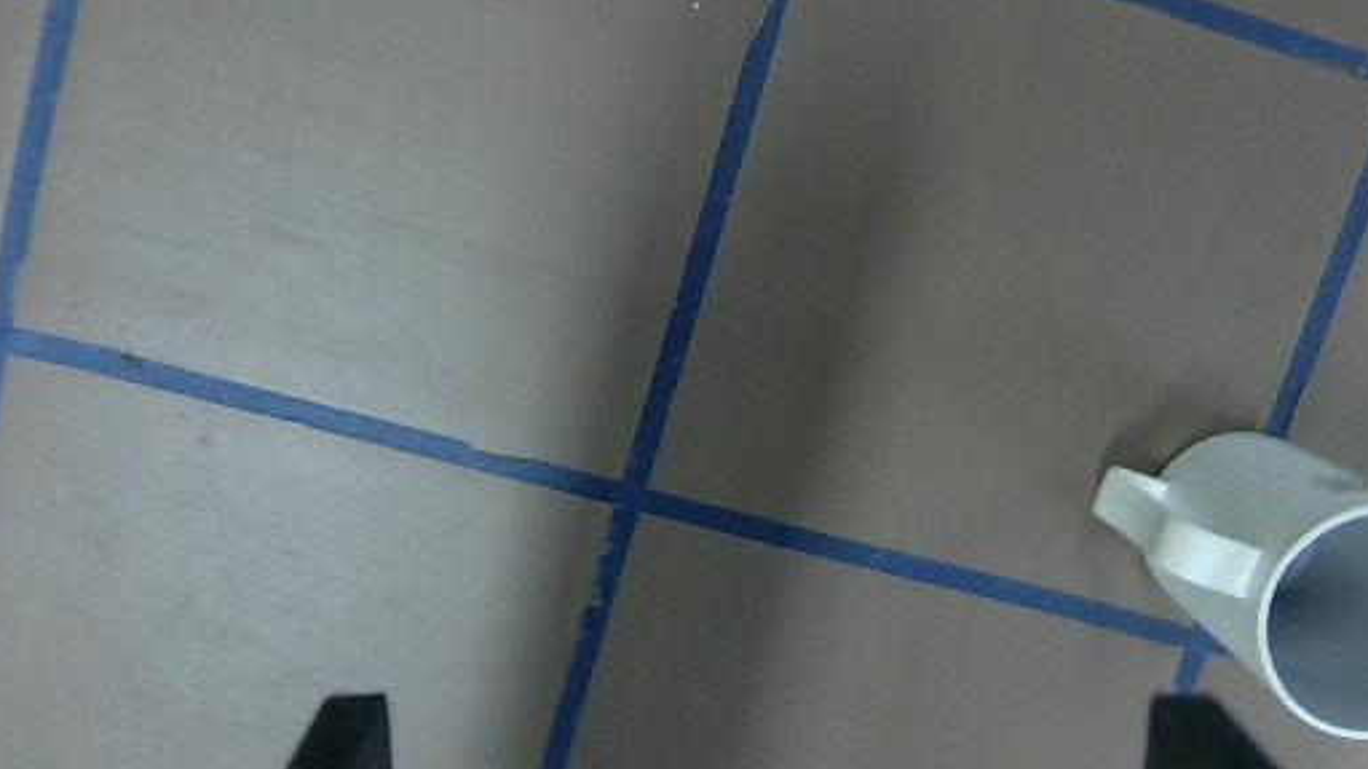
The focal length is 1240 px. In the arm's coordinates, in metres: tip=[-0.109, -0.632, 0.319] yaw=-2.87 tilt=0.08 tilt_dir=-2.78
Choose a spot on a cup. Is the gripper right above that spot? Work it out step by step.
Cup: at (1342, 590)
Spot straight below the gripper: (638, 345)
Gap right in the image ≈ 0.265 m
Gap up in the image ≈ -0.098 m
Image right, in the arm's axes = (cos(yaw), sin(yaw)) = (cos(-2.87), sin(-2.87)) = (-0.963, -0.268)
Image up, in the arm's axes = (-sin(yaw), cos(yaw)) = (0.268, -0.963)
Move = gap right · image right + gap up · image up = 0.265 · (-0.963, -0.268) + (-0.098) · (0.268, -0.963) = (-0.281, 0.023) m
New position = tip + move = (-0.109, -0.632) + (-0.281, 0.023) = (-0.390, -0.609) m
Distance to move = √((-0.281)² + 0.023²) = 0.282 m
Lined up (within 0.02 m)? 0.282 ≥ 0.02, so no
